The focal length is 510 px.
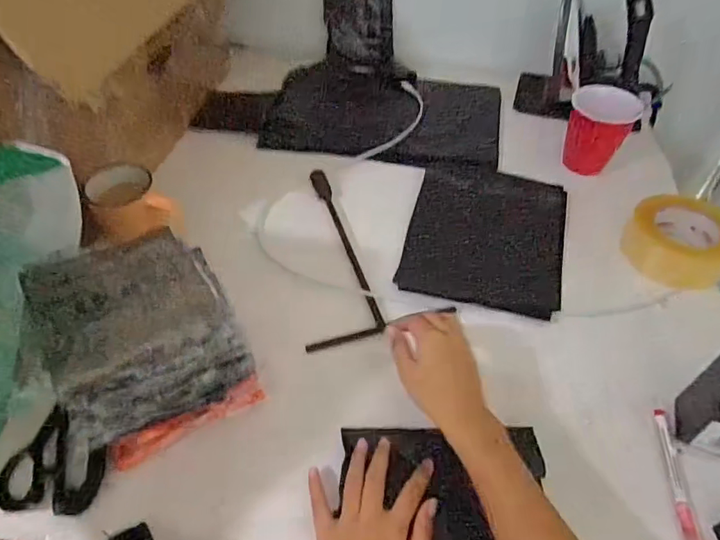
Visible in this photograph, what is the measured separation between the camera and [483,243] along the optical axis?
0.66 m

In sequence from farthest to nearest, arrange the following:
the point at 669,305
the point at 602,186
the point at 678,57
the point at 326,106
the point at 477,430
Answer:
the point at 678,57
the point at 326,106
the point at 602,186
the point at 669,305
the point at 477,430

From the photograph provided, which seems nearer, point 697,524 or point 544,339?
point 697,524

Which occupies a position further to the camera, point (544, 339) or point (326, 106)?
point (326, 106)

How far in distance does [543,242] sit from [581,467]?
283 millimetres

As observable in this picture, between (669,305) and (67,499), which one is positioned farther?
(669,305)

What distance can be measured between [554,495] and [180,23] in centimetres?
76.5

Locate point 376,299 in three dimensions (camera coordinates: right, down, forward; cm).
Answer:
(1.9, 3.6, 60.8)

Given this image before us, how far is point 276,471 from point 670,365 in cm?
44.2

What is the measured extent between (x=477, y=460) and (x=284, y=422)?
0.21 metres

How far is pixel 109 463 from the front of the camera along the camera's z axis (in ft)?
1.54

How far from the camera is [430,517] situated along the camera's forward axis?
0.43 metres

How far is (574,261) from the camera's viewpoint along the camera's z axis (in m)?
0.68

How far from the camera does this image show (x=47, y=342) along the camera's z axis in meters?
0.38

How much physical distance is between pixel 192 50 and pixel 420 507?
28.01 inches

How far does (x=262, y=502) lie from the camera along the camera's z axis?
46.8 cm

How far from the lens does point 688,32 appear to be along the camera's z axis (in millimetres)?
994

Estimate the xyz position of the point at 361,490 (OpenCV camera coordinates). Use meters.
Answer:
(0.002, 0.192, 0.439)

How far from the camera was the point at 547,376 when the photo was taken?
55.7cm

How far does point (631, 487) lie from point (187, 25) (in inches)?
31.80

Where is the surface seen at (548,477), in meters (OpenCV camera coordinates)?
(0.177, 0.195, 0.475)

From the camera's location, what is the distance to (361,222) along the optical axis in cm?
70.2

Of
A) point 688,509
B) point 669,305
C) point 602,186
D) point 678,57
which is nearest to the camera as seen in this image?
point 688,509
